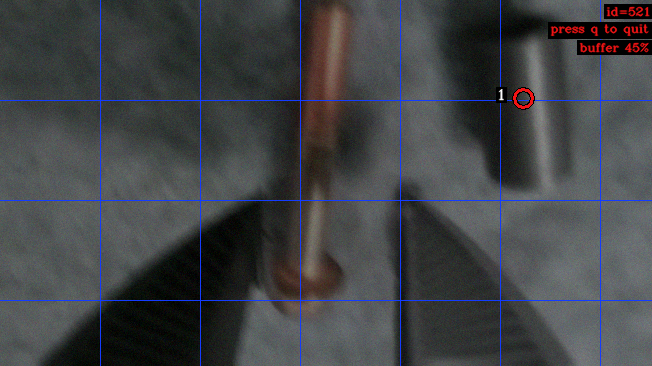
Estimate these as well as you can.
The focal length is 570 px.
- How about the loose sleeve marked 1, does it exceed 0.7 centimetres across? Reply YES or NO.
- YES.
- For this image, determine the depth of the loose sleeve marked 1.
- Close to 11.2 centimetres.
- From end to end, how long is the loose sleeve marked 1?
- I'd say 3.6 centimetres.
